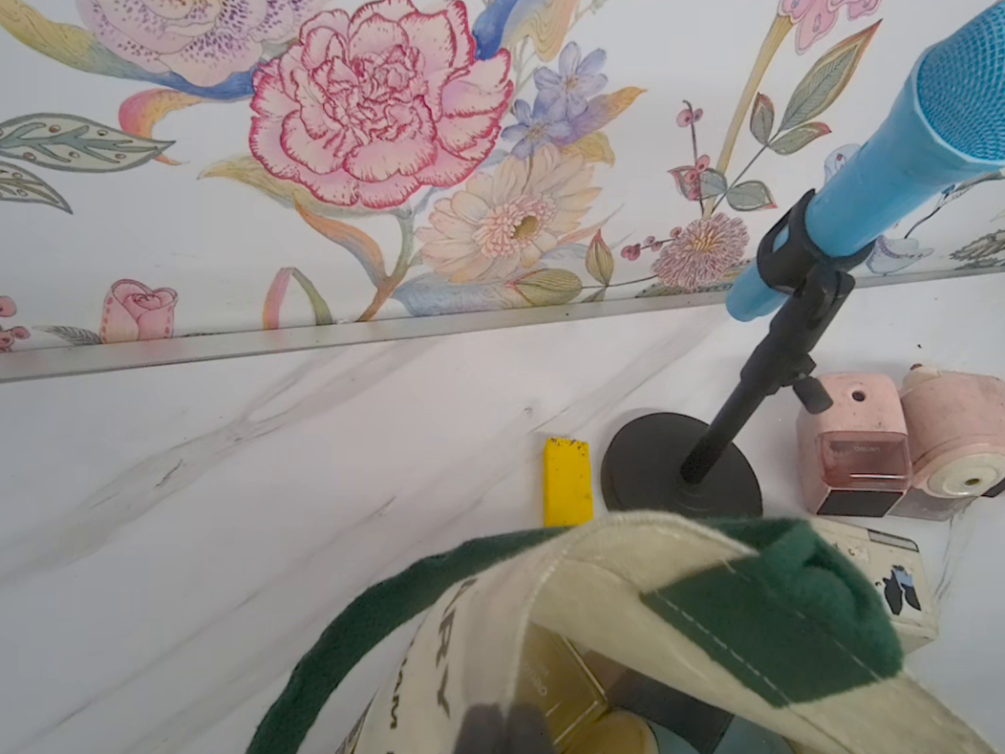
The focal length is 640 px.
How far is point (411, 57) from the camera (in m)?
0.365
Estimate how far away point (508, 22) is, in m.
0.367
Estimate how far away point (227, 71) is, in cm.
34.2
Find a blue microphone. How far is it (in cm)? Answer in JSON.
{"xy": [991, 87], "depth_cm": 21.4}
